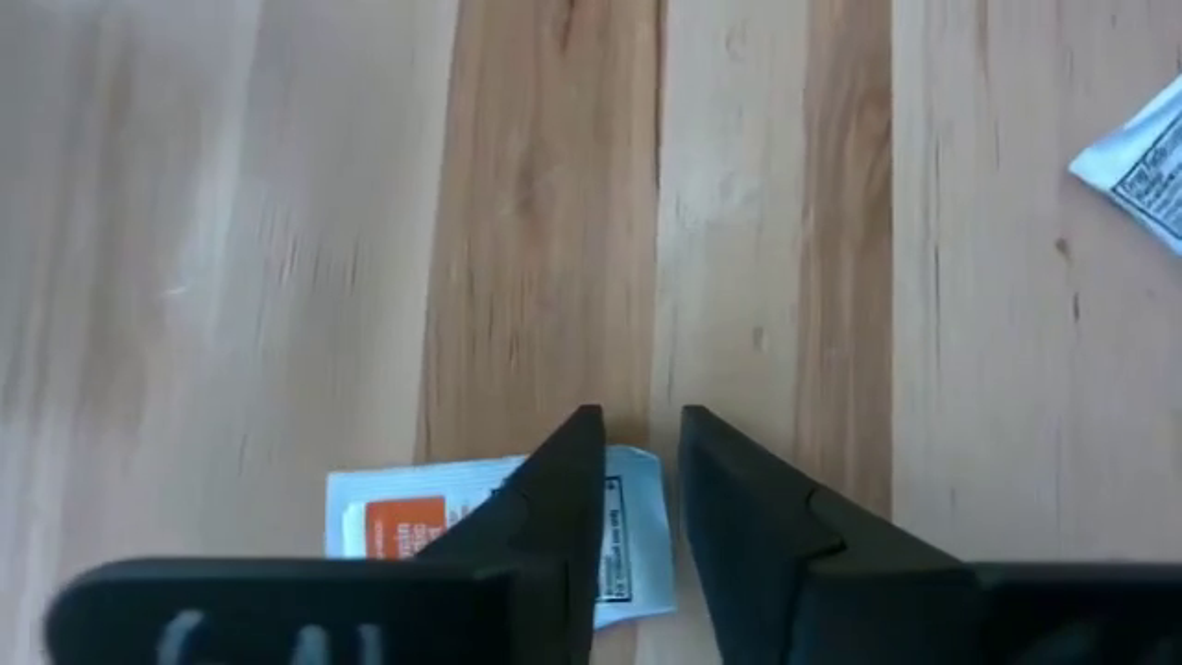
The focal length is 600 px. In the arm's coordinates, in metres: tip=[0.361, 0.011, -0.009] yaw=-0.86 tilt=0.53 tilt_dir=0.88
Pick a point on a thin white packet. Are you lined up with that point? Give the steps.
Thin white packet: at (392, 507)
Going straight down, the gripper lands at: (650, 442)
Gap right in the image ≈ -0.041 m
Gap up in the image ≈ -0.011 m
Image right, in the arm's axes = (cos(yaw), sin(yaw)) = (cos(-0.86), sin(-0.86)) = (0.652, -0.758)
Image up, in the arm's axes = (-sin(yaw), cos(yaw)) = (0.758, 0.652)
Move = gap right × image right + gap up × image up = -0.041 × (0.652, -0.758) + (-0.011) × (0.758, 0.652) = (-0.035, 0.024) m
New position = tip + move = (0.361, 0.011) + (-0.035, 0.024) = (0.326, 0.035) m
Distance to move = √((-0.035)² + 0.024²) = 0.042 m
Lined up (within 0.02 m)? 0.042 ≥ 0.02, so no
